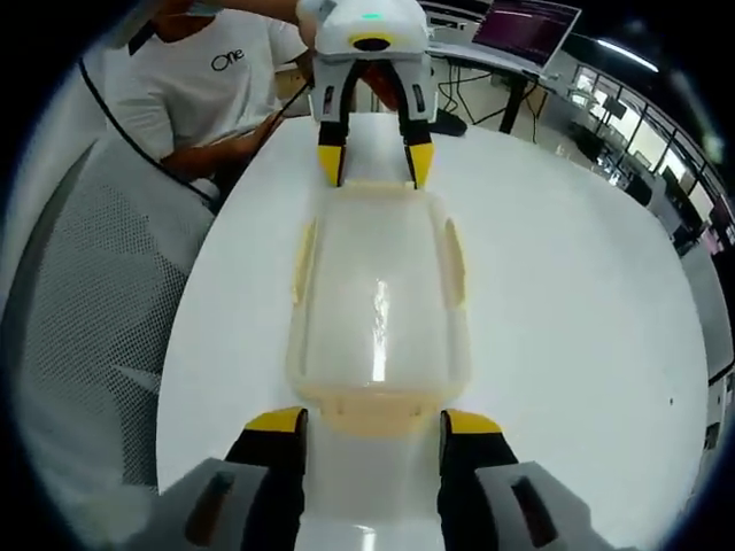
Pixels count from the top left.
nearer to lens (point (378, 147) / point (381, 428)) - Point (381, 428)
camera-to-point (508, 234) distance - 20.0 centimeters
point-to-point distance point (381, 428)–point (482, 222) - 19.5 centimeters
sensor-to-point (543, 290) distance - 17.1 centimeters
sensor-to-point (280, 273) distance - 17.6 centimeters
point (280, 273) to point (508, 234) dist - 20.6 centimeters
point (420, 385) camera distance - 13.8 centimeters
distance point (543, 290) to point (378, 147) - 24.8 centimeters
